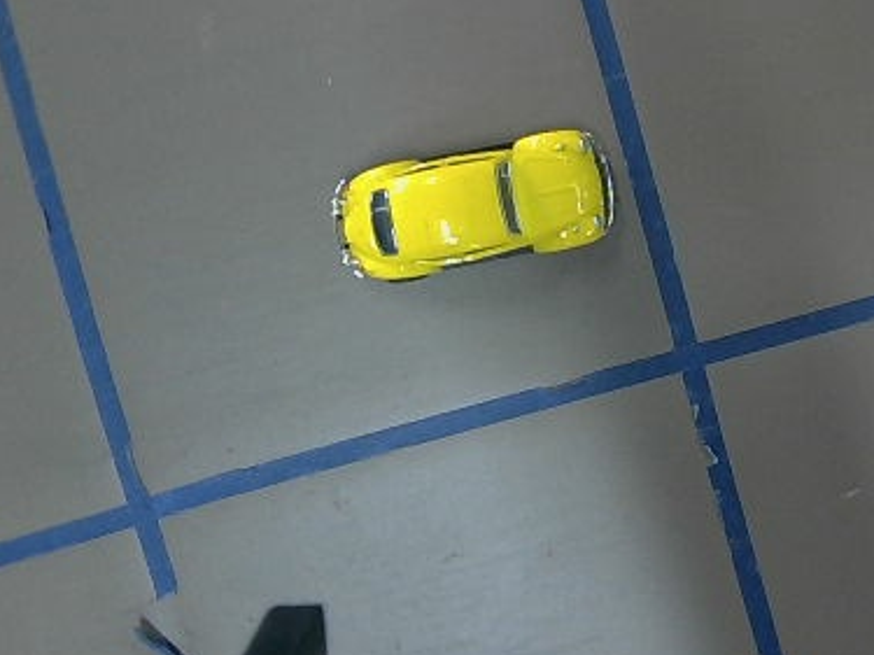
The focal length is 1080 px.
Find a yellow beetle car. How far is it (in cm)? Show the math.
Location: (413, 217)
Endpoints: (339, 233), (611, 179)
Size in the image = sqrt((611 - 339)^2 + (233 - 179)^2) = 277 px
True size ≈ 11.3 cm
Depth = focal length * true size / size in the image = 1080 * 11.3 / 277 = 44.1 cm
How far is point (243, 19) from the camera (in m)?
0.45
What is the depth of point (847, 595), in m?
0.46
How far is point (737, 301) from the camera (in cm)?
45.9
